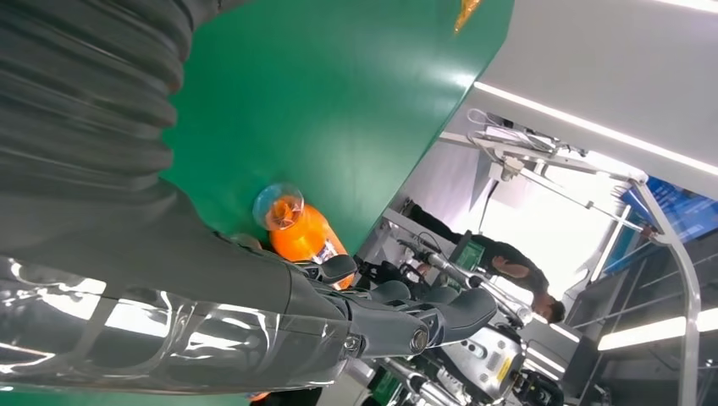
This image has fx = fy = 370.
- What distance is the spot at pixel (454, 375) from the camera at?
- 130.2cm.
